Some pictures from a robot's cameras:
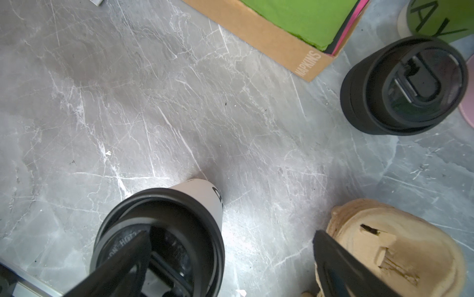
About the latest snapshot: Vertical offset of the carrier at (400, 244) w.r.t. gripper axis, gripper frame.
Down 7.8 centimetres
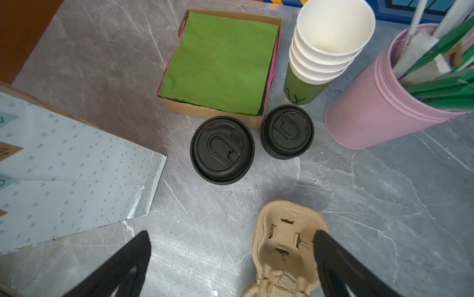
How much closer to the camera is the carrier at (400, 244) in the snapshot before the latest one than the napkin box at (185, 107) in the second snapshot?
15.5 centimetres
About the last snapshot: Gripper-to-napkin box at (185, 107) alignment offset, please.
Left 9.5 centimetres and up 0.3 centimetres
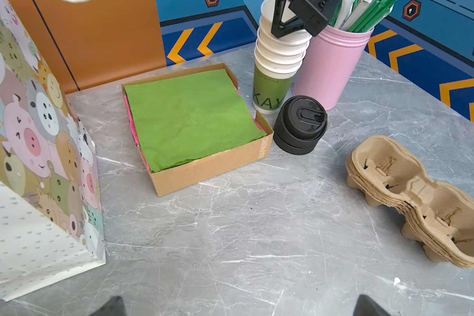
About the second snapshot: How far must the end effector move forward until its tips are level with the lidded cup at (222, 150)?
About 12.7 centimetres
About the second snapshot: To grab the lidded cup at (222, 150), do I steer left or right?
Left
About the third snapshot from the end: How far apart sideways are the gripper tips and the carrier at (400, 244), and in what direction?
Right 17.7 centimetres
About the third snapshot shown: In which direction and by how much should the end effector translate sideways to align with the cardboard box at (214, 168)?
Left 4.4 centimetres
